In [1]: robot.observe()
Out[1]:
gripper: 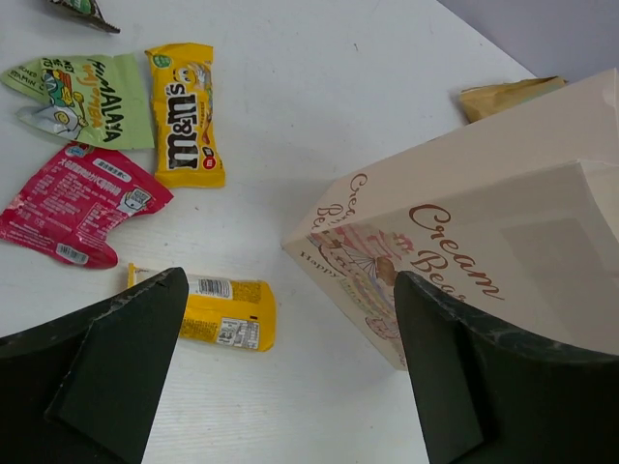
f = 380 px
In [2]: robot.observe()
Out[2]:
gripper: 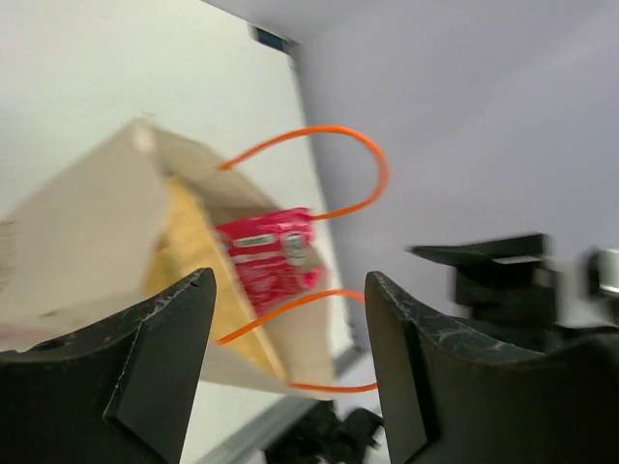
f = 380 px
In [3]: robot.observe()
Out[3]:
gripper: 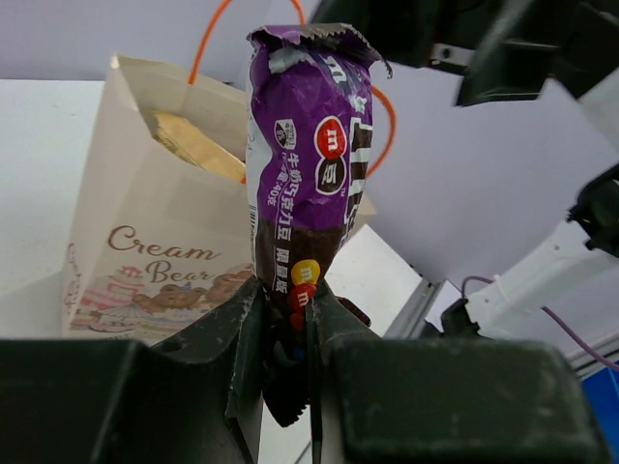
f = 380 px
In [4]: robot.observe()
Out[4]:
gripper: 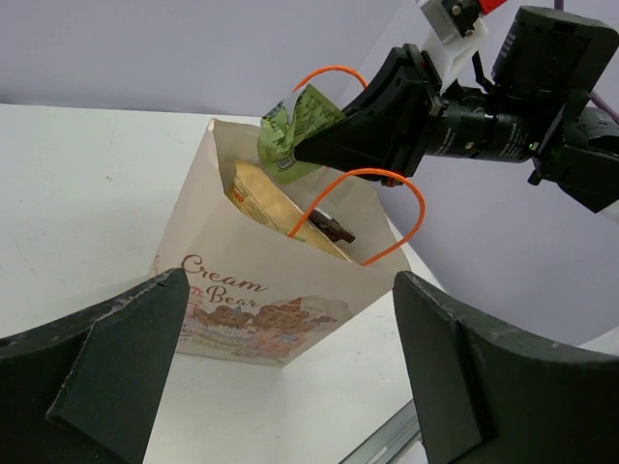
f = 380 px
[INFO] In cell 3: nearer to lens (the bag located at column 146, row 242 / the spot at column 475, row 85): spot at column 475, row 85
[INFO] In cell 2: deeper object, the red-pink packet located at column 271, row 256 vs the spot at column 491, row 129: spot at column 491, row 129
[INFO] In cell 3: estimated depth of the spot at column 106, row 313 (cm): 34.4
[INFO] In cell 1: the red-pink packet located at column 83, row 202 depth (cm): 28.8
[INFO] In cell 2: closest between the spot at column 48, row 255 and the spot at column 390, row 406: spot at column 390, row 406
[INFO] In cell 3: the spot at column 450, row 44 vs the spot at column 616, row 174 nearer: spot at column 450, row 44
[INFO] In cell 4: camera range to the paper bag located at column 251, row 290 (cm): 37.8
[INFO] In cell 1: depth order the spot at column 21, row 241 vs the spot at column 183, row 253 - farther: spot at column 183, row 253
